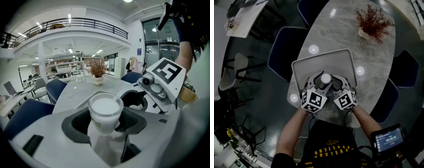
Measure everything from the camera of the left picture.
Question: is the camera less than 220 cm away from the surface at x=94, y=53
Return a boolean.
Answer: False

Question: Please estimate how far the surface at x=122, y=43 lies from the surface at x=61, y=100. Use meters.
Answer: Roughly 3.864 m.

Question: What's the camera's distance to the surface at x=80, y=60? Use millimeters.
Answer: Estimated at 2161 mm.

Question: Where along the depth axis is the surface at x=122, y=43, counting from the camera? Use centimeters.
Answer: The camera is 263.9 cm from the surface at x=122, y=43.

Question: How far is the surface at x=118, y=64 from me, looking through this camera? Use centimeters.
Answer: 398.2 cm, roughly.

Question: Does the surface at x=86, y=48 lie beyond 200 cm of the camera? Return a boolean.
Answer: True

